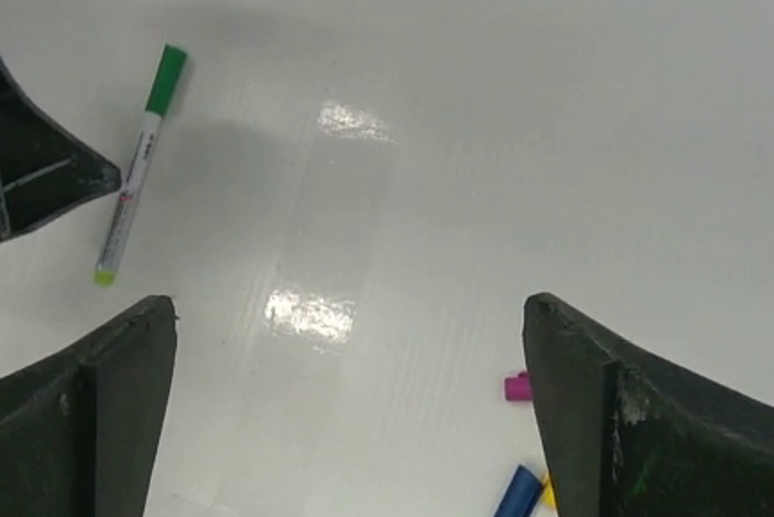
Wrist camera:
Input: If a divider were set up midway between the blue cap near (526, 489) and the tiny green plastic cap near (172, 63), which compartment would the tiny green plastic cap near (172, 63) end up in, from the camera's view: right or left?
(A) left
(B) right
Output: (A) left
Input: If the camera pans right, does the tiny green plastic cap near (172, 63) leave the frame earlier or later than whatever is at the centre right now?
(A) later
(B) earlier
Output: (B) earlier
